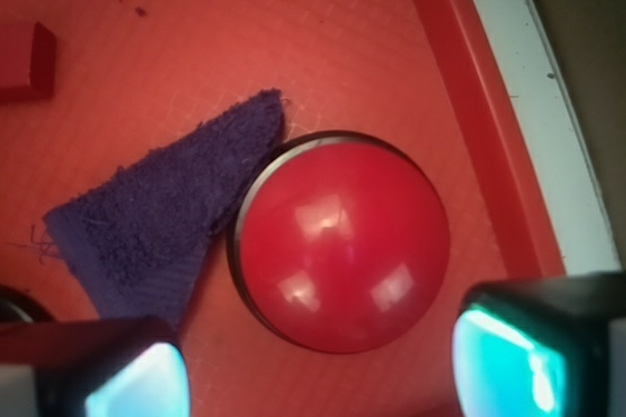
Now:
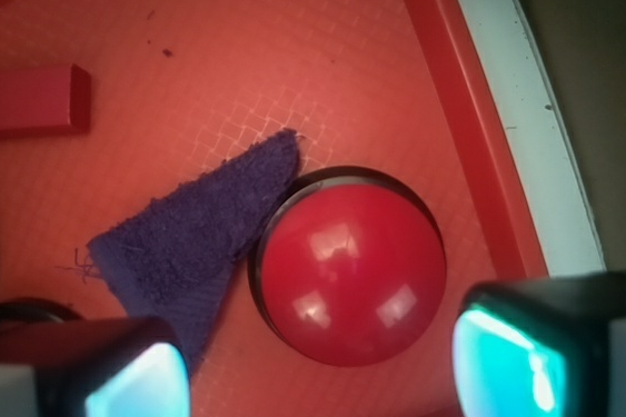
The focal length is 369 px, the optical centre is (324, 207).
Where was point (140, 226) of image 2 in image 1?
[104, 197]
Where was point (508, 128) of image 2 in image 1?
[511, 96]
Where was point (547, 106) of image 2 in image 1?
[549, 74]
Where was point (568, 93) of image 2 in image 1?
[572, 60]
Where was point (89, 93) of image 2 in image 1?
[54, 55]
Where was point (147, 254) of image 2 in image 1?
[111, 228]
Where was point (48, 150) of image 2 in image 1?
[8, 118]
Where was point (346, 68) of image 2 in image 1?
[335, 29]
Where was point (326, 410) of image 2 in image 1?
[315, 408]
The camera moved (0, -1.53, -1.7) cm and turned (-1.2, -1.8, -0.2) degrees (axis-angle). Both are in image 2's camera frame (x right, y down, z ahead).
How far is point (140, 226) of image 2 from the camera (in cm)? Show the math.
In image 1: (104, 197)
Lens distortion: small
Corrected for the turn = (104, 197) rotated by (1.2, 1.8, 0.2) degrees = (119, 189)
Shift in y = 189 - 226 = -37 px
Pixels from centre = 189 - 207 = -18 px
Depth = (focal length * move down - pixels from centre * move ahead) / shift = (369 * (-1.53) - (-18) * (-1.7)) / (-37) = (-564.57 - 30.6) / (-37) = -595.17 / (-37) = 16.1 cm
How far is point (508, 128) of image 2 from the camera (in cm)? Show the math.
In image 1: (511, 96)
Lens distortion: small
Corrected for the turn = (511, 96) rotated by (1.2, 1.8, 0.2) degrees = (528, 86)
Shift in y = 86 - 128 = -42 px
Pixels from centre = 86 - 207 = -121 px
Depth = (focal length * move down - pixels from centre * move ahead) / shift = (369 * (-1.53) - (-121) * (-1.7)) / (-42) = (-564.57 - 205.7) / (-42) = -770.27 / (-42) = 18.3 cm
